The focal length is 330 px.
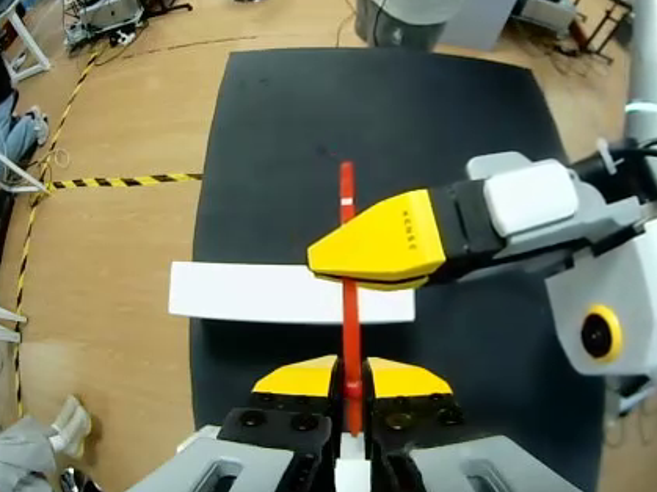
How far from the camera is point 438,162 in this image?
520 millimetres

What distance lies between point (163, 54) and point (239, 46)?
500 millimetres

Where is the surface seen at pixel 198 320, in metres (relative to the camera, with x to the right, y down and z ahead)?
(-0.191, 0.111, 0.454)

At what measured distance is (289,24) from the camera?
1631 millimetres

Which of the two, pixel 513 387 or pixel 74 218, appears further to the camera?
pixel 74 218

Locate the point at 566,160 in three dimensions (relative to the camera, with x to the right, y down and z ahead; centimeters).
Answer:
(47.6, -16.3, 52.5)

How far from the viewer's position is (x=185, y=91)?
149.7 cm

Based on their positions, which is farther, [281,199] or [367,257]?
[281,199]

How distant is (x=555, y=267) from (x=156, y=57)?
7.163 ft

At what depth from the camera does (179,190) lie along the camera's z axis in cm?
134.6

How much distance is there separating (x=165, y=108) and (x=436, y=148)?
1501 mm

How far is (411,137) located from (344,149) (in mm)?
120

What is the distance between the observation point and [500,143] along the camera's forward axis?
20.96 inches

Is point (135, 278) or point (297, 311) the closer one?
point (297, 311)

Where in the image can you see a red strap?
[347, 195]

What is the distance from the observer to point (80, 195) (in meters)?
1.350

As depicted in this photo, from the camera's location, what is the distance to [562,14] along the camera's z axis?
1.413m

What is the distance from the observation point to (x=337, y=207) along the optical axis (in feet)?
1.636
